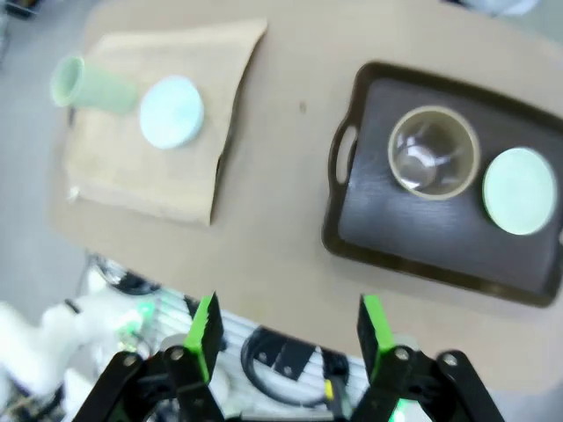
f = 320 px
[INFO] closer to viewer the spot at 285,373 vs the spot at 554,219: spot at 554,219
[INFO] distance the spot at 262,336 to the spot at 285,373 (millimetres): 99
[INFO] the spot at 103,166 range from camera (millimetres): 564
